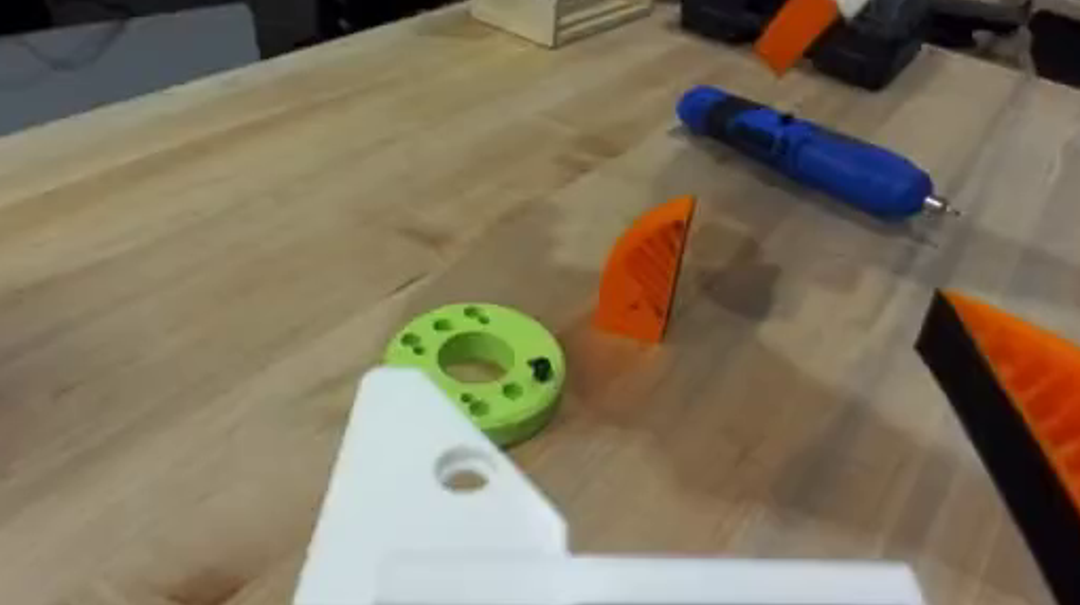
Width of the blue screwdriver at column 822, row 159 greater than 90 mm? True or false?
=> false
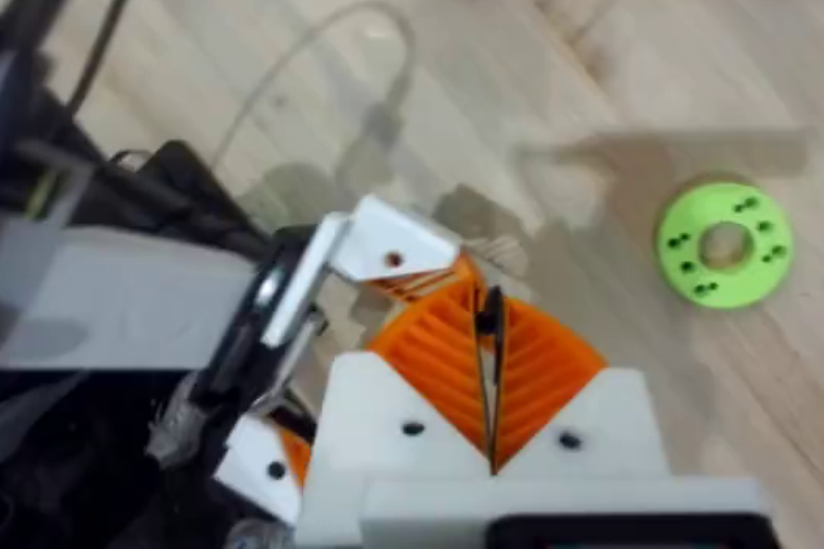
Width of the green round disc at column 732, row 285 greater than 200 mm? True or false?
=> false
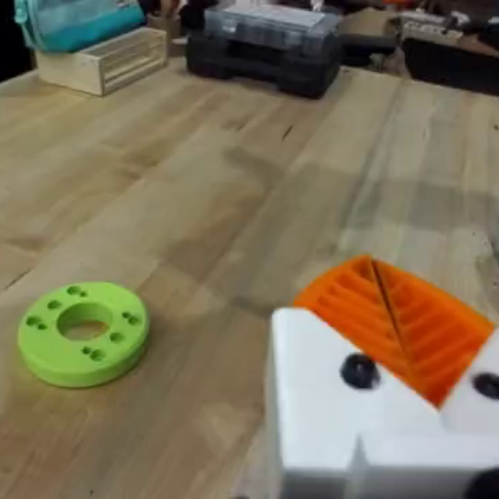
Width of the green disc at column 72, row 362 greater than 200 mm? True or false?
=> false
